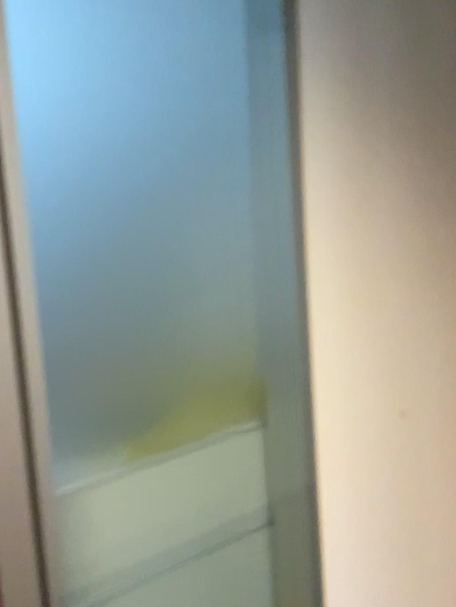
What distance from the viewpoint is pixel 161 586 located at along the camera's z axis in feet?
3.58

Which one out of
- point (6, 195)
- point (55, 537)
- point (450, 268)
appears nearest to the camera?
point (6, 195)

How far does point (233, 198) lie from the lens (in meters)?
1.11

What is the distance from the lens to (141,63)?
1.01 meters

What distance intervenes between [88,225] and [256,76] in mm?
360

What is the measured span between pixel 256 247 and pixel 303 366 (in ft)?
0.68

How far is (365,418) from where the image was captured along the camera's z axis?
123 centimetres

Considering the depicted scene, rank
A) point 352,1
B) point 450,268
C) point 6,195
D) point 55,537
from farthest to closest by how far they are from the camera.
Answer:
1. point 450,268
2. point 352,1
3. point 55,537
4. point 6,195

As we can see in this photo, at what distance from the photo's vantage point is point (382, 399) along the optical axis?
124 cm

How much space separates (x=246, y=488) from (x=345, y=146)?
1.91 feet

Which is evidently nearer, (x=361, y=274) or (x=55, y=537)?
(x=55, y=537)

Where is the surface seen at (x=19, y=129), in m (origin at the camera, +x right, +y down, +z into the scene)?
(-0.26, -0.22, 0.88)

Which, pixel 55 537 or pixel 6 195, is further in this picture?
pixel 55 537

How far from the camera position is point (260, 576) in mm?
1245

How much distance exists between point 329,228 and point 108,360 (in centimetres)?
40

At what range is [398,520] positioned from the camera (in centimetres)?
131

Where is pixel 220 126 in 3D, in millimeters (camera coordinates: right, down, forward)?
(-12, -274, 1089)

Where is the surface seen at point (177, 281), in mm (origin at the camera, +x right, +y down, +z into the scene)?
(-76, -34, 1072)

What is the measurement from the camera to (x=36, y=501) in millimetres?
848

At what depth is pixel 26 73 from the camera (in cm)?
90

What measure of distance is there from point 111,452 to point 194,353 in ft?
0.63

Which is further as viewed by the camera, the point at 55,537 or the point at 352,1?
the point at 352,1

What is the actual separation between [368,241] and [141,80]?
0.45 meters
